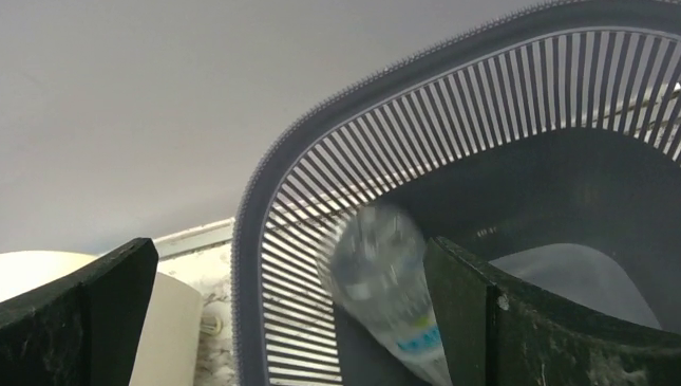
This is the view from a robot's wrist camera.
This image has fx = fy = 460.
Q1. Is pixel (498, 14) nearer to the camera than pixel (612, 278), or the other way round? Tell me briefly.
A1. The nearer one is pixel (498, 14).

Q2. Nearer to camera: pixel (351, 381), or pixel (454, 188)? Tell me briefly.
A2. Pixel (351, 381) is the nearer one.

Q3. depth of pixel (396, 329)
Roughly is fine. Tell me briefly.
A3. Roughly 261 mm.

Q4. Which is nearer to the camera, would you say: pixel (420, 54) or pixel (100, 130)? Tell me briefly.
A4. It's pixel (420, 54).

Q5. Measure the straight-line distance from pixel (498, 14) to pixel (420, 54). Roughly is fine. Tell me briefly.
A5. Roughly 168 mm in a straight line.

